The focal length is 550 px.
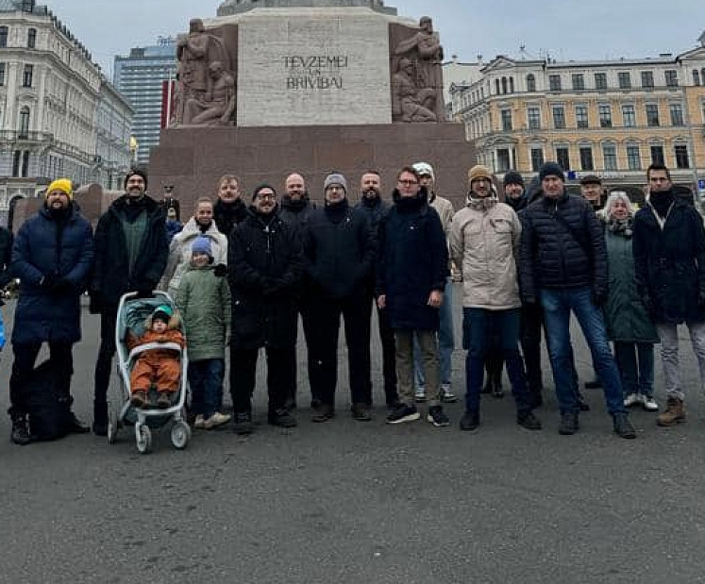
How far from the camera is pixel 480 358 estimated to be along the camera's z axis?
4.38 metres

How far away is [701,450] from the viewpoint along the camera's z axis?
3.67m

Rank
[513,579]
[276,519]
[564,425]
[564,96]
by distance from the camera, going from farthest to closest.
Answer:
1. [564,96]
2. [564,425]
3. [276,519]
4. [513,579]

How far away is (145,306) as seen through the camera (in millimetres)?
4379

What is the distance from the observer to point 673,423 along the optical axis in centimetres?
425

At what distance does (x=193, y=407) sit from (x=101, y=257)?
1433 millimetres

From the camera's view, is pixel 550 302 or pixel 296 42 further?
pixel 296 42

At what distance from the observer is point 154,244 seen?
4.50 meters

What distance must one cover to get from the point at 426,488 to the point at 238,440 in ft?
5.33

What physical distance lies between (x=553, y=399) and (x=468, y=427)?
4.55 ft

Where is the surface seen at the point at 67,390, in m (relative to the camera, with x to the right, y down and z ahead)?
(-2.29, 0.79, 4.46)

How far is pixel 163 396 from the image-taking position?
4023mm

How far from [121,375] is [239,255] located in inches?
50.5

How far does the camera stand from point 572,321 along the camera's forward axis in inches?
381

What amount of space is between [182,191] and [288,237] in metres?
7.68

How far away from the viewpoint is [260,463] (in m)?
3.63

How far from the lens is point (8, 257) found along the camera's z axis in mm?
4520

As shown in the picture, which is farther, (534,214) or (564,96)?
(564,96)

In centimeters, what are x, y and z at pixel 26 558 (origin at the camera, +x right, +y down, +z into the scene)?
(-145, 118, 247)

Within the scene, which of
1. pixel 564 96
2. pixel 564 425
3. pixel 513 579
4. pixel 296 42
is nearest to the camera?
pixel 513 579

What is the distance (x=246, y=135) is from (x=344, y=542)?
1055 centimetres

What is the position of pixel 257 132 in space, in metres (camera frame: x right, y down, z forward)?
(-2.04, -3.42, 11.89)
